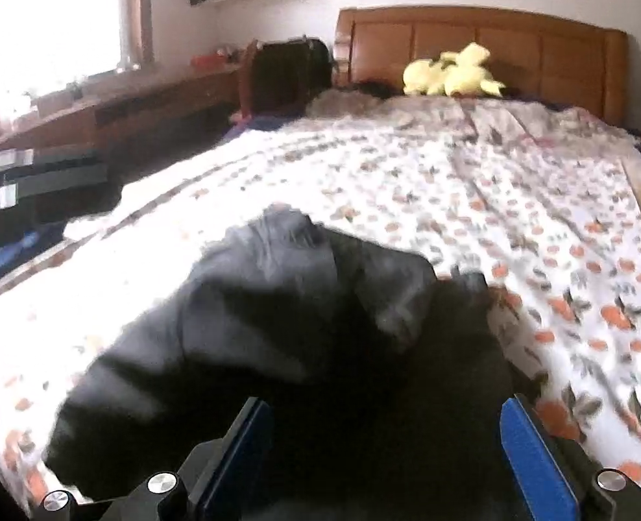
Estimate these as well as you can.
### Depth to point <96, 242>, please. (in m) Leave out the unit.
0.65

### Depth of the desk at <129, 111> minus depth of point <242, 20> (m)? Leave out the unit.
-0.72

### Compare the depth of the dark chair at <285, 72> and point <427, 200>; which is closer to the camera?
point <427, 200>

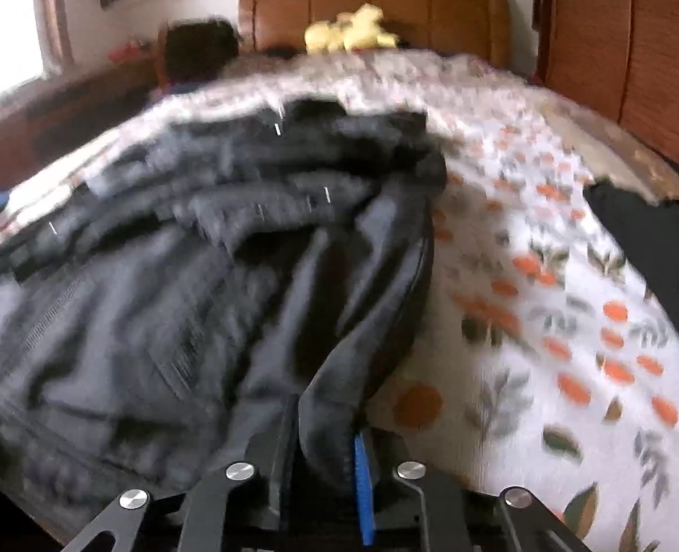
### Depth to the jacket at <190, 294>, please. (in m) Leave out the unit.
0.19

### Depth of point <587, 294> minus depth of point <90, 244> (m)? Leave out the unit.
-0.06

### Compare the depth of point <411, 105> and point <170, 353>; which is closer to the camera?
point <170, 353>

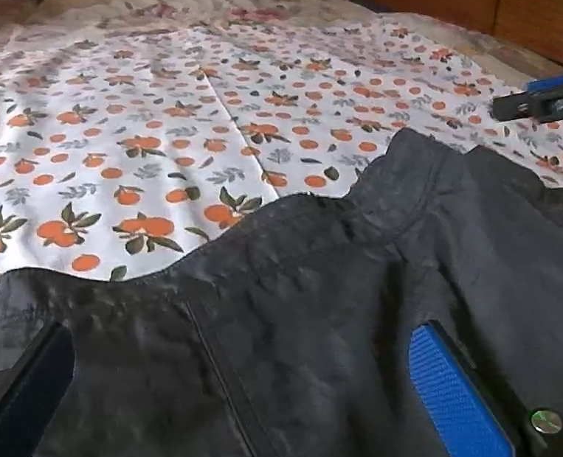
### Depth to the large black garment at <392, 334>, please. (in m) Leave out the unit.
0.24

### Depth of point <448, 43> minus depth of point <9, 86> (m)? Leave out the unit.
0.29

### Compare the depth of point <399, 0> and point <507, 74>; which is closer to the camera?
point <507, 74>

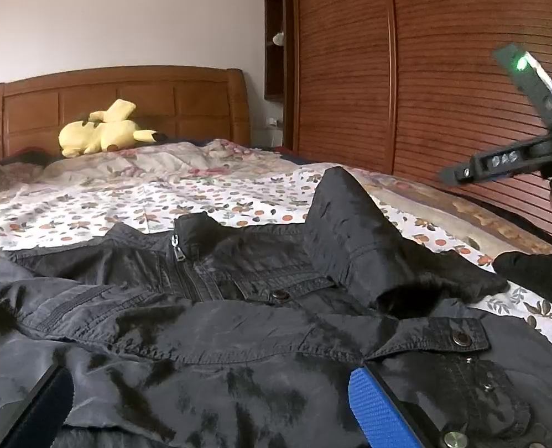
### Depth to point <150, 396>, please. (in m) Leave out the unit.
0.18

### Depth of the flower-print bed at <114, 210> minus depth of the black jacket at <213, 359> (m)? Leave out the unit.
0.47

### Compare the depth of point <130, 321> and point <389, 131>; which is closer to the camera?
point <130, 321>

